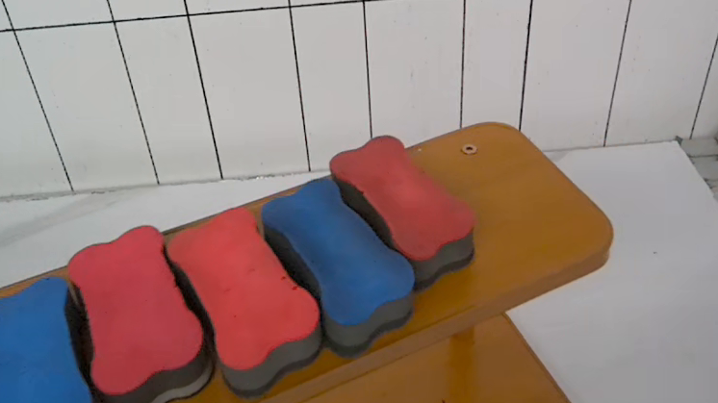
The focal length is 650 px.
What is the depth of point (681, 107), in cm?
54.7
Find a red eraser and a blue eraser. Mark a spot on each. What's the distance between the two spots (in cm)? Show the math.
Red eraser: pixel (263, 312), depth ≈ 23.0 cm
Blue eraser: pixel (359, 279), depth ≈ 23.8 cm
Difference across the image ≈ 3.5 cm
Depth difference = 23.8 - 23.0 = 0.8 cm
Distance = sqrt(difference across the image^2 + depth difference^2) = sqrt(3.5^2 + 0.8^2) = 3.6 cm
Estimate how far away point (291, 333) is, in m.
0.22
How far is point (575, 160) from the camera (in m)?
0.56
